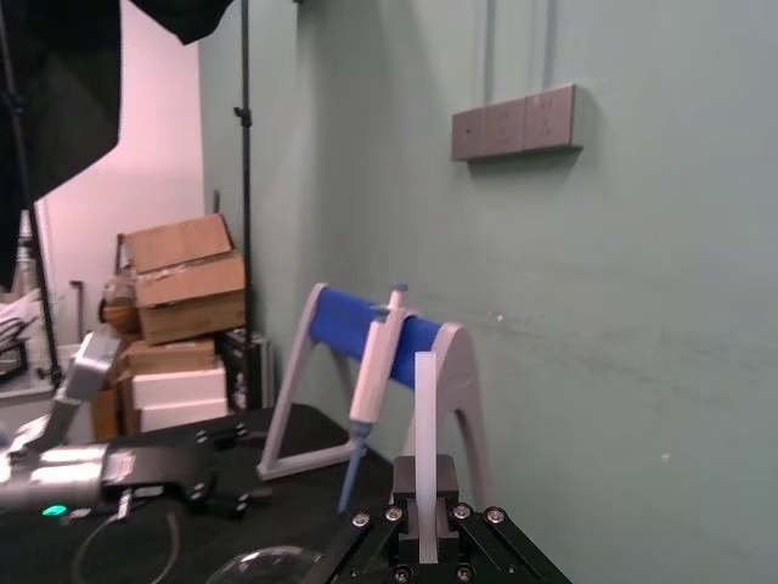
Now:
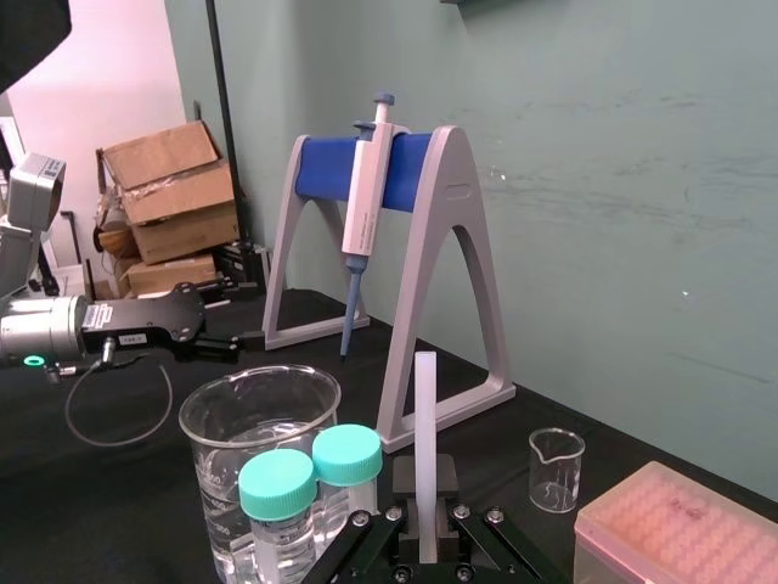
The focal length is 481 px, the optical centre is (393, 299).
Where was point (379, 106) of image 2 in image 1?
[394, 292]
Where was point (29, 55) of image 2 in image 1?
[78, 163]
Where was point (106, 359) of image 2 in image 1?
[123, 514]
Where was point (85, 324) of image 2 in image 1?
[107, 476]
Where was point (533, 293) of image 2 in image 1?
[523, 430]
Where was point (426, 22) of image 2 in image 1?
[438, 170]
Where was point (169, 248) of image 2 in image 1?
[173, 330]
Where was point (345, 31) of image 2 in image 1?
[364, 161]
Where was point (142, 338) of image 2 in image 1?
[158, 490]
